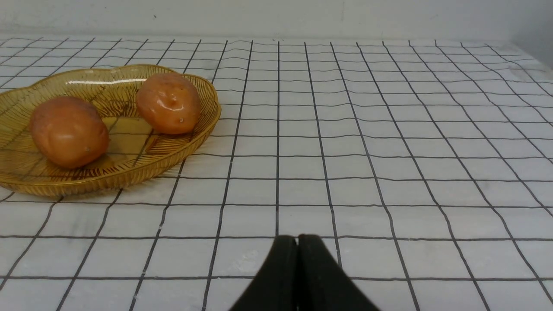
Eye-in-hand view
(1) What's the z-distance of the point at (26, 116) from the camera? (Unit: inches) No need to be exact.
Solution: Roughly 18 inches.
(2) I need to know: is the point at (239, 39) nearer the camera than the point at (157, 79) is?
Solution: No
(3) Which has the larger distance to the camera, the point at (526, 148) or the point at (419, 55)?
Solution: The more distant is the point at (419, 55).
